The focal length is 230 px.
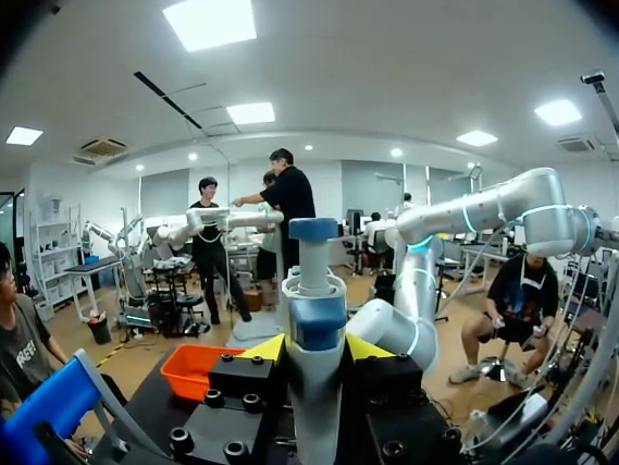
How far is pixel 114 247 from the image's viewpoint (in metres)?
1.930

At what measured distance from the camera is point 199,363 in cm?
53.3

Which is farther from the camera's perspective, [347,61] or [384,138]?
[384,138]

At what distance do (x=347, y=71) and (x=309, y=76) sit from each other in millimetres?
396

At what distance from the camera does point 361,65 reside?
5.788ft

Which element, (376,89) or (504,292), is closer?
(504,292)

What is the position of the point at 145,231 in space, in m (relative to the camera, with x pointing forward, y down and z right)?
(2.730, -0.063, -2.371)

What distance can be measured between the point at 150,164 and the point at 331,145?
390.2 centimetres

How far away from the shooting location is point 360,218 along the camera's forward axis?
5227mm

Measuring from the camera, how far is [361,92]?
7.580 feet

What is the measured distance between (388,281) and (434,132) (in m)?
2.756

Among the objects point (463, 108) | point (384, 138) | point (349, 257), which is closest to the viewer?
point (463, 108)

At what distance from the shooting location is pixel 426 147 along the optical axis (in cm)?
384.4

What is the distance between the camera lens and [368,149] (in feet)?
14.302

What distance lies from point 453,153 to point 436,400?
14.764ft

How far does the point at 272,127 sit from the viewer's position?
3.462 m

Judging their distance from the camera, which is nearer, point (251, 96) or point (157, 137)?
point (251, 96)

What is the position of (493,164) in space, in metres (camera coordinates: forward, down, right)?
(4.059, -1.720, 4.354)

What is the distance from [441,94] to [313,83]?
4.885ft

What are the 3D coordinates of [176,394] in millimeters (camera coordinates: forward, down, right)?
(418, 415, -354)

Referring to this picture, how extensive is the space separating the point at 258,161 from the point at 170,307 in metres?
3.803

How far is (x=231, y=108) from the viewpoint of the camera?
2480 mm

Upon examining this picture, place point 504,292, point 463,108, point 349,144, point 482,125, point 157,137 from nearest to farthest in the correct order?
point 504,292
point 463,108
point 482,125
point 157,137
point 349,144
